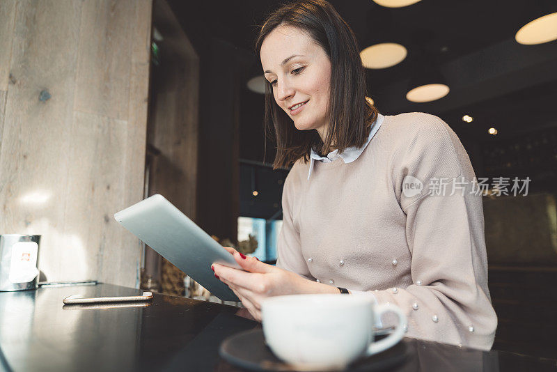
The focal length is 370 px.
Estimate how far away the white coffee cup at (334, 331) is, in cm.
29.2
